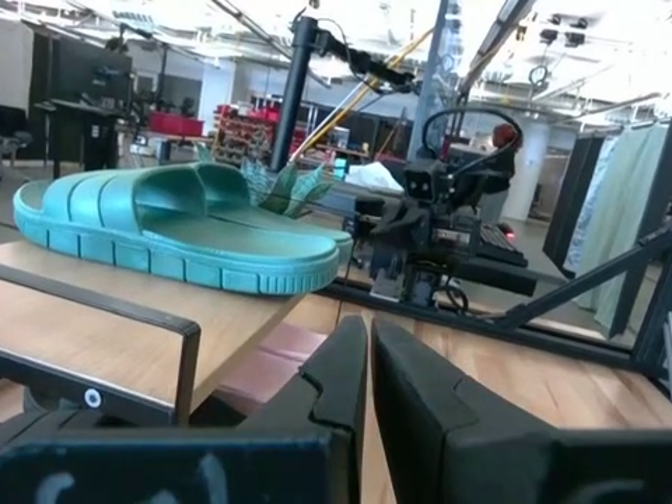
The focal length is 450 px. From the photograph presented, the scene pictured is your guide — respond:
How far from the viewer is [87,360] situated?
0.649ft

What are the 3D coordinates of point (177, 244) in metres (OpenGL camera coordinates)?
(-0.112, 0.005, -0.316)

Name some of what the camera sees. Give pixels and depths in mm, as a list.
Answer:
- teal slides (177, 224): 360 mm

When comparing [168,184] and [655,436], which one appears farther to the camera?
[168,184]

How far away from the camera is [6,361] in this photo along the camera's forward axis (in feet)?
0.625

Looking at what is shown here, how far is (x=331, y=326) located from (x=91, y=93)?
3746mm

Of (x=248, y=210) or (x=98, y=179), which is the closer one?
(x=98, y=179)

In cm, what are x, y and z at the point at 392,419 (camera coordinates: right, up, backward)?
(1.0, -3.0, -8.1)

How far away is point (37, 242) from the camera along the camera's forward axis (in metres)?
0.338

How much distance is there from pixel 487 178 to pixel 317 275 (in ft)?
1.251

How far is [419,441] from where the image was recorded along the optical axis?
6.8cm

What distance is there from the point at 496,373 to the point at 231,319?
0.419 meters

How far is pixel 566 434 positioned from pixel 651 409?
664mm

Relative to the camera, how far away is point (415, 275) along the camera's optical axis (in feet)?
2.463

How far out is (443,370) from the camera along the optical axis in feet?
0.248

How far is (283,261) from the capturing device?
31.2 centimetres

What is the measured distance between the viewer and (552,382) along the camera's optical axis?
1.898ft
